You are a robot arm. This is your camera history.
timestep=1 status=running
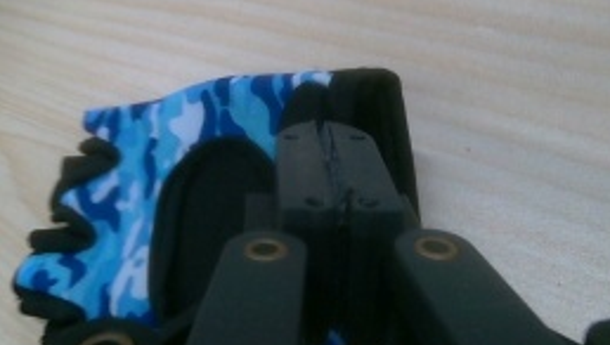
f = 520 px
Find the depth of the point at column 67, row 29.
Approximately 0.201 metres

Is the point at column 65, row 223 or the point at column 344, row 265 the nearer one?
The point at column 344, row 265

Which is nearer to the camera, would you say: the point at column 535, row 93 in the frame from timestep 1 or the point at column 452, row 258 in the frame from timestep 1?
The point at column 452, row 258 in the frame from timestep 1

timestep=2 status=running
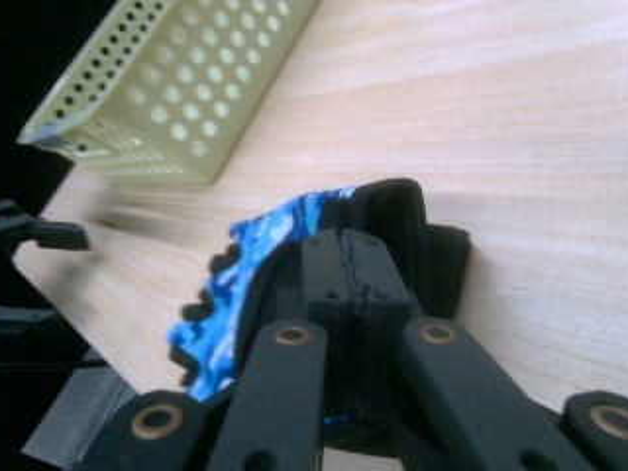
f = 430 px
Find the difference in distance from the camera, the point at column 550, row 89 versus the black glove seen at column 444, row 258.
Approximately 0.036 metres

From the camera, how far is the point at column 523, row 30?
Approximately 0.178 metres

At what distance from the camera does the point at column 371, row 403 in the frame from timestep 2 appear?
Approximately 0.078 metres

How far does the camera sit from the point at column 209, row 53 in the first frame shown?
Approximately 0.179 metres

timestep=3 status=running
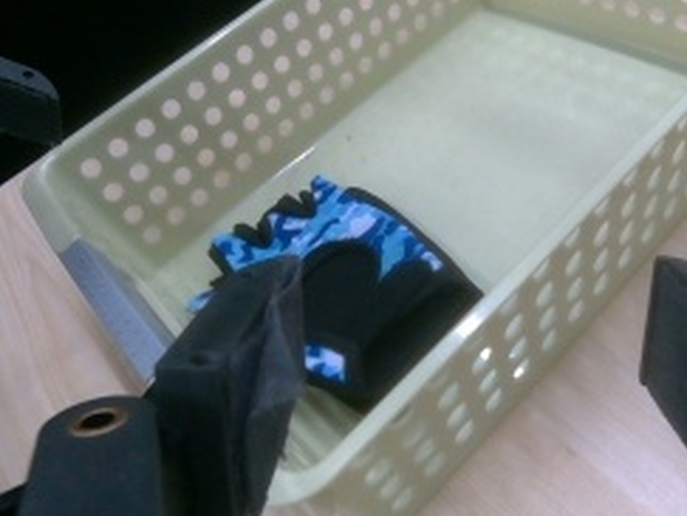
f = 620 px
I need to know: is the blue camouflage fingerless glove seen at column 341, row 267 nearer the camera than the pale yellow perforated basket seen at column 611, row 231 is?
No

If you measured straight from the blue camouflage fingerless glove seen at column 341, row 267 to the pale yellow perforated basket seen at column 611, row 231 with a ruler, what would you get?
Approximately 0.116 metres

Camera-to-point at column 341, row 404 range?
Approximately 0.254 metres

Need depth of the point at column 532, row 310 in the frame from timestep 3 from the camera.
Approximately 0.190 metres

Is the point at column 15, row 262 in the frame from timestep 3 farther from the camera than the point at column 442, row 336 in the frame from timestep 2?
Yes

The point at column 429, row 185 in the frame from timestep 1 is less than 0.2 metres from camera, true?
Yes

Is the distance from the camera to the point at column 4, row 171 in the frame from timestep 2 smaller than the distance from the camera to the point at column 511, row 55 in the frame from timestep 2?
No

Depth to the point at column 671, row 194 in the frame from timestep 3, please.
Approximately 0.220 metres

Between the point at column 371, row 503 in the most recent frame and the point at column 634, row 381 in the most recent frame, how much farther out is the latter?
Approximately 0.031 metres

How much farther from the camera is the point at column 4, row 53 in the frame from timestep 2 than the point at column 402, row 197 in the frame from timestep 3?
0.629 metres

